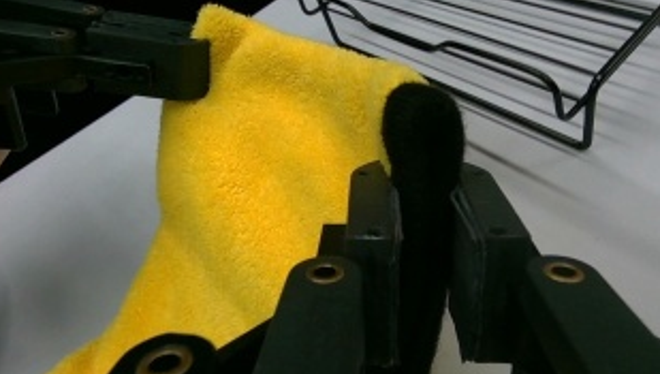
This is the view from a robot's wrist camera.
Operator: Tell me if the spot at (103, 347) is farther away than the cloth located at (246, 146). Return JSON.
Robot: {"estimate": true}
Operator: What's the distance from my viewpoint to the spot at (639, 127)? (in cm) Return JSON.
Robot: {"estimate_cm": 21.0}
Operator: What is the Euclidean distance between the cloth located at (246, 146) and the spot at (24, 26)? (in cm) Return JSON.
Robot: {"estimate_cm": 8.2}
Operator: Which has more distance from the camera: the spot at (272, 131) or the spot at (411, 236)? Return JSON.
Robot: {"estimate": "spot at (272, 131)"}
Operator: Camera-to-spot at (468, 11) range? (in cm) Return JSON.
Robot: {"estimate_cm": 31.6}
Operator: Estimate how far from the lens the spot at (522, 353) is. (in cm) Return JSON.
Robot: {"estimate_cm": 7.1}
Operator: Quick check: how far is the spot at (411, 236) from the spot at (103, 347)? (in cm) Return JSON.
Robot: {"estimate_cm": 18.9}
